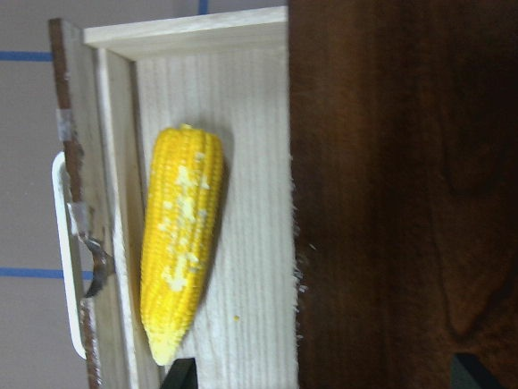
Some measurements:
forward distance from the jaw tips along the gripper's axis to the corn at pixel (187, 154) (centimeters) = 13.8
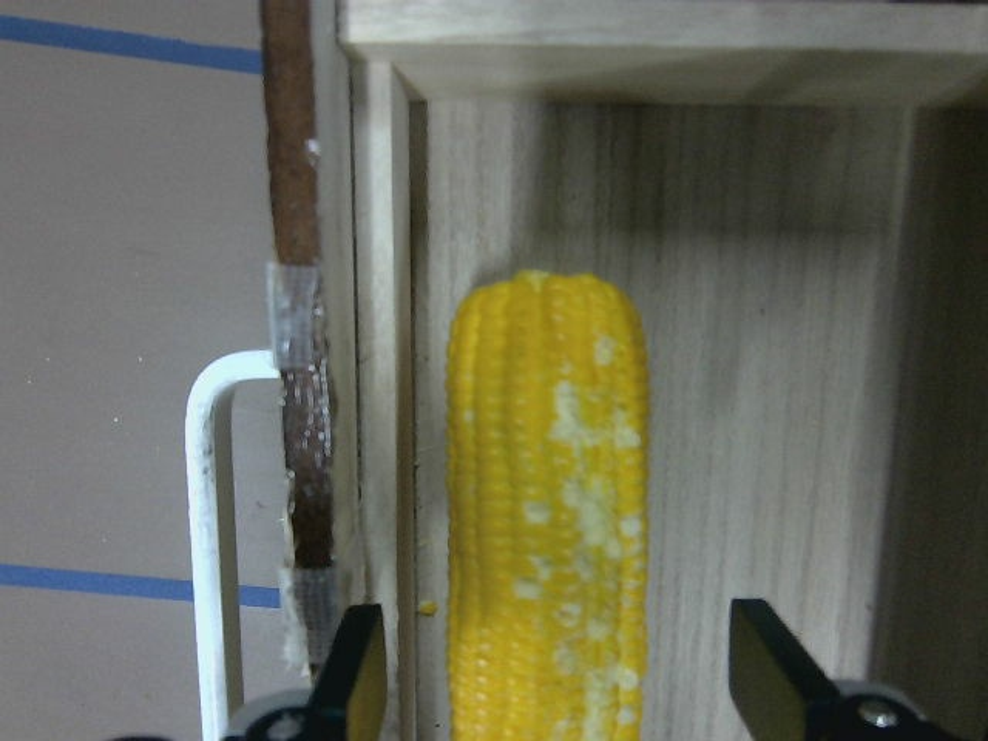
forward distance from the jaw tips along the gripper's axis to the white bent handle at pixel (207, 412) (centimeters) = 2.2
